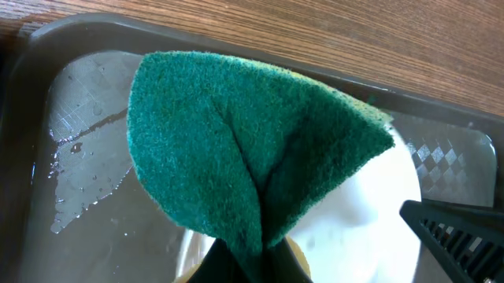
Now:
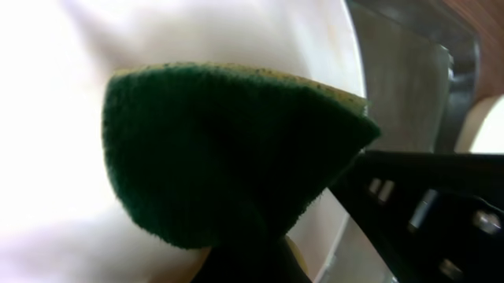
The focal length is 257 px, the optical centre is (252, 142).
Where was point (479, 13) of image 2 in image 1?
out of view
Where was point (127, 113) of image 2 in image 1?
moved
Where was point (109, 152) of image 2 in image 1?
moved
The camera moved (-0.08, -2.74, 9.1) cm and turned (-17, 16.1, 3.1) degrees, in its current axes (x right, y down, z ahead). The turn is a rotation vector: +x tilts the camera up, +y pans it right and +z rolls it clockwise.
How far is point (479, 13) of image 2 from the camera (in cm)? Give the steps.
In image 1: out of view, so can't triangulate
Depth ≈ 22.2 cm
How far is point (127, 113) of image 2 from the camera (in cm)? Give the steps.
In image 1: it moved, so can't triangulate
Depth ≈ 7.5 cm
